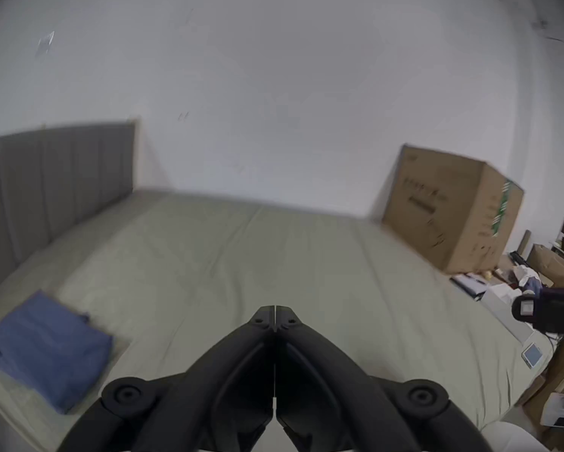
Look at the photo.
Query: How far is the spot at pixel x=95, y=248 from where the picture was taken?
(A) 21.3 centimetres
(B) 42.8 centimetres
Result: B
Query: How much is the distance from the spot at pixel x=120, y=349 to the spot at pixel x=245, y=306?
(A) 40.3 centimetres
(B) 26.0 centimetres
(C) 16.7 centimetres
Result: B
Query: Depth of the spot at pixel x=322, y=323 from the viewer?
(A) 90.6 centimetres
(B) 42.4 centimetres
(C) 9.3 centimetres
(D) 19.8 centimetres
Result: B
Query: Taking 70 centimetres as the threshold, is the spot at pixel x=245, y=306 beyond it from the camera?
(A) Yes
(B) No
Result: B
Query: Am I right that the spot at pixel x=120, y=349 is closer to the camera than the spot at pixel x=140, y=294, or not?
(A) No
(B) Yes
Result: B
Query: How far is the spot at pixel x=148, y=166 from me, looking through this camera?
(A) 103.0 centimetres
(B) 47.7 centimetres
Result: A
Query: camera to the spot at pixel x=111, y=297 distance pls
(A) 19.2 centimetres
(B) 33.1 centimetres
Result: B
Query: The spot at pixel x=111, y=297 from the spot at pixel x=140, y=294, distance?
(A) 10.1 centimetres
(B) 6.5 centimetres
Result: B
